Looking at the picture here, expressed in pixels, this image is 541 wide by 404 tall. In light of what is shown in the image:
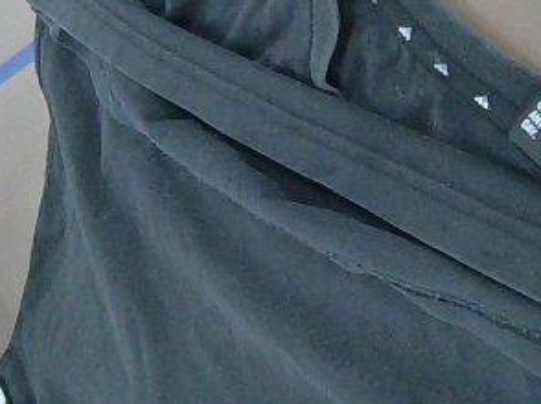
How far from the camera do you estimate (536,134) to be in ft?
0.902

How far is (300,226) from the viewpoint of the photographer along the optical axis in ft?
1.127

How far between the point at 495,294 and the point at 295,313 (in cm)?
11.1

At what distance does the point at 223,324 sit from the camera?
1.375 feet

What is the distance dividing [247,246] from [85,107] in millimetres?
136

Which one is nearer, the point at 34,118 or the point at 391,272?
the point at 391,272

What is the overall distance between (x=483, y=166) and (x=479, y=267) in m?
0.036

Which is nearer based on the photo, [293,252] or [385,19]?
[385,19]

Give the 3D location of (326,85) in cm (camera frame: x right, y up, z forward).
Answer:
(2.2, 4.7, 34.0)

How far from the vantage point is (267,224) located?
1.240ft

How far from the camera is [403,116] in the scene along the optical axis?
0.318 meters

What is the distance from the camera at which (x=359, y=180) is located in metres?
0.327

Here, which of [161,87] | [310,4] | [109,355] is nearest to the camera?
[310,4]

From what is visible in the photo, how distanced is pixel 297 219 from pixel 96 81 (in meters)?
0.162

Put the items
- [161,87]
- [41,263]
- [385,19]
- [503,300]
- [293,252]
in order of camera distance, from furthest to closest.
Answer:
[41,263], [161,87], [293,252], [385,19], [503,300]

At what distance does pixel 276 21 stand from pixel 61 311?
0.260m

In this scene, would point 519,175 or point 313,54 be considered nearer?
point 519,175

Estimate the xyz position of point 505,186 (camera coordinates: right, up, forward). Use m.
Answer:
(0.080, 0.005, 0.287)

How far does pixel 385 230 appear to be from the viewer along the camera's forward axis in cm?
32.1

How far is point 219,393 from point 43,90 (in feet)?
0.663

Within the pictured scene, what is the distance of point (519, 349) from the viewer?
289mm

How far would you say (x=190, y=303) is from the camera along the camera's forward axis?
1.425ft

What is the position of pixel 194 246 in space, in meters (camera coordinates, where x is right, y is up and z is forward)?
(-0.038, -0.022, 0.424)
